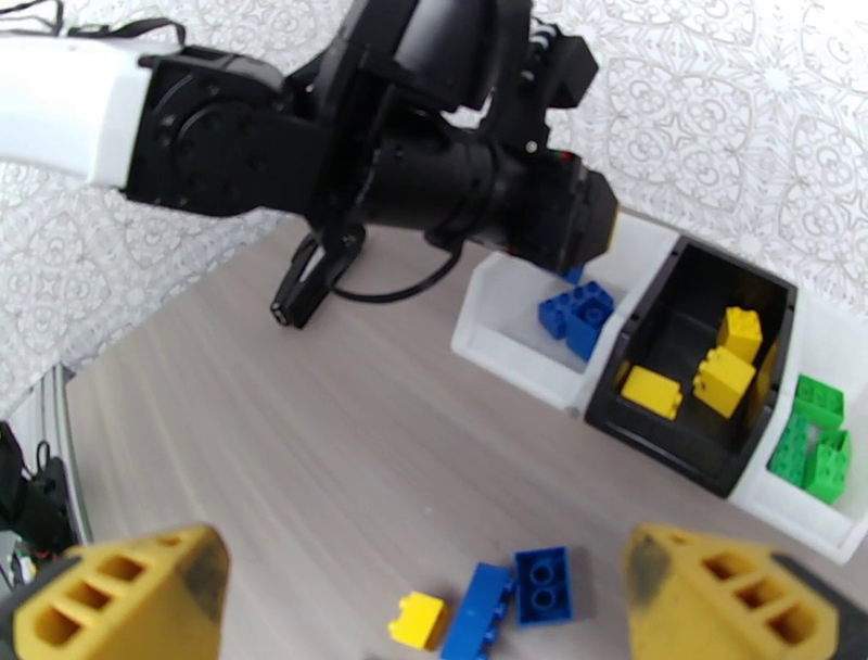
Question: which direction does the yellow lego at (646, 388) need to be dragged to reach the green brick at (788, 461), right or left?
Answer: Right

Question: To reach the green brick at (788, 461), does the blue brick at (544, 599) need to go left or right, judging by the image?
Answer: Right

Question: To reach the blue brick at (544, 599), which vertical direction in the picture must the green brick at (788, 461) travel?
Answer: Down

Question: If the yellow lego at (646, 388) is your reference, is the blue brick at (544, 599) up or down in this image?
Answer: Down

